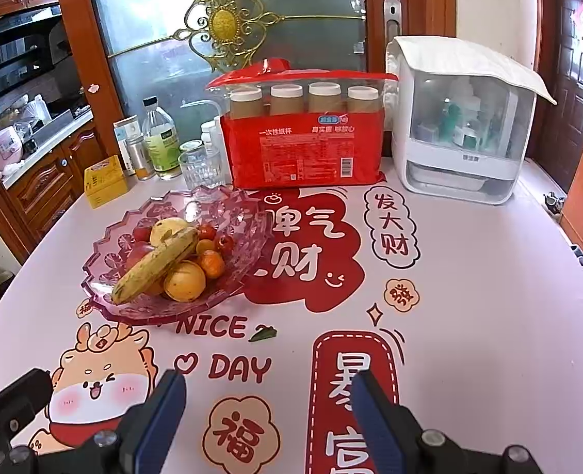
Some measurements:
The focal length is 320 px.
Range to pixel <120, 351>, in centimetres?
34.9 cm
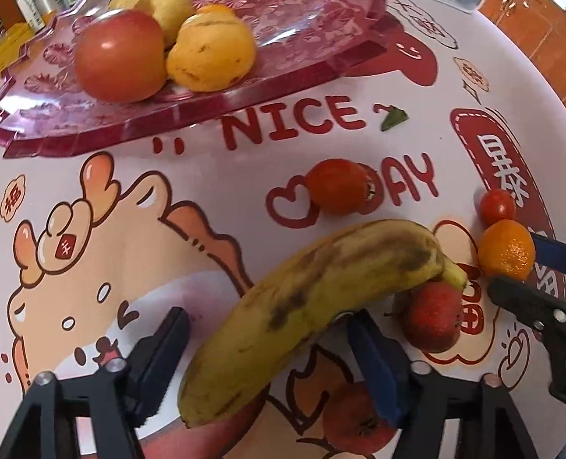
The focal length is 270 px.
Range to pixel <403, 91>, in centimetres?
18.3 cm
